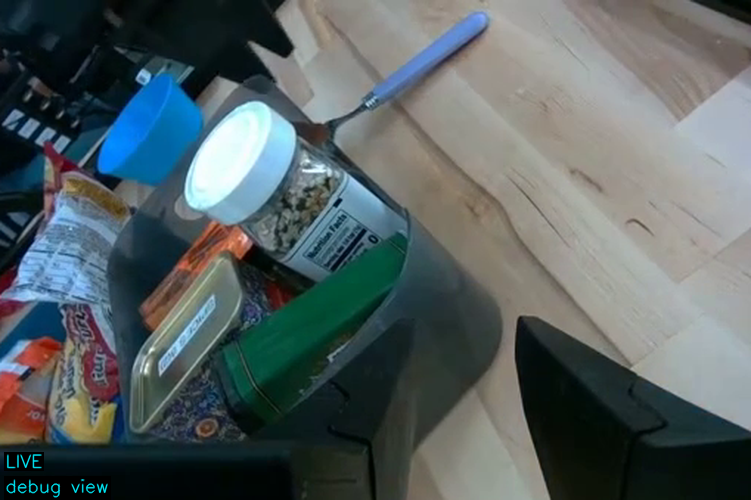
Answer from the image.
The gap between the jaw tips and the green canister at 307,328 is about 6.9 centimeters.
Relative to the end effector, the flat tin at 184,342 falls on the left.
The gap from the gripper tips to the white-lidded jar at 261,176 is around 9.7 centimeters.
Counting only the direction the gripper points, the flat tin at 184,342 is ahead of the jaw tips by 6.5 centimeters.
